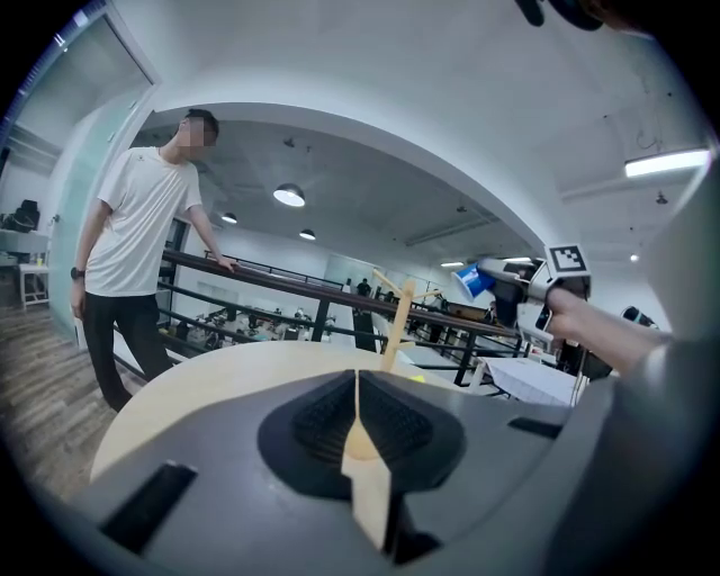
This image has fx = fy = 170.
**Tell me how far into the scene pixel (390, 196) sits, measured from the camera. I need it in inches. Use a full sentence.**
Relative to the camera, pixel (390, 196) sits at a depth of 152.8 in.

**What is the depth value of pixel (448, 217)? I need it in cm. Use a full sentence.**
Seen from the camera, pixel (448, 217) lies at a depth of 410.8 cm.

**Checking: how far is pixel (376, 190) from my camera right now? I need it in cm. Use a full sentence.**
The distance between the lens and pixel (376, 190) is 378.4 cm.

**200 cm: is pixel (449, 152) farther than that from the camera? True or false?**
false

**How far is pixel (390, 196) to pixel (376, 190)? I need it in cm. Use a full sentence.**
Between pixel (390, 196) and pixel (376, 190), the distance is 39.4 cm.

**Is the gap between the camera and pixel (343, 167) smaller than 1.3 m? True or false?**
false

